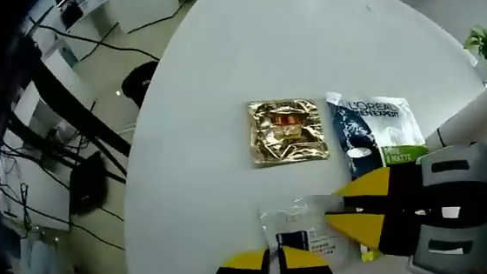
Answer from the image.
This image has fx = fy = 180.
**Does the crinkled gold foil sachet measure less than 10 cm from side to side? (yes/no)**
Yes

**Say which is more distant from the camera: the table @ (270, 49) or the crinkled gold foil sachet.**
The table

